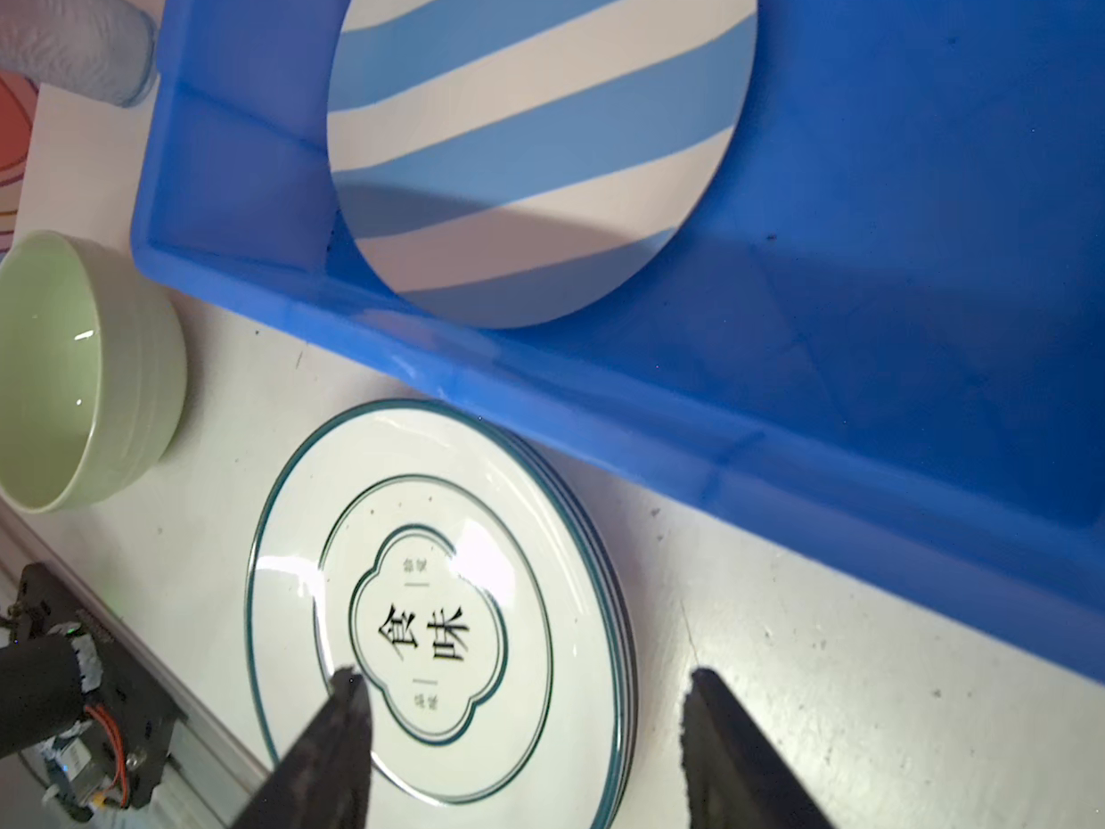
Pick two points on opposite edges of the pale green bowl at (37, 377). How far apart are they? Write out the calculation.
Actual span: about 13.9 cm
Edge pixels: (80, 240), (80, 505)
Span in pixels = 505 - 240 = 265 px
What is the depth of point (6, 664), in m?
0.38
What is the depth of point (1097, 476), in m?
0.17
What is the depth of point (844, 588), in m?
0.21
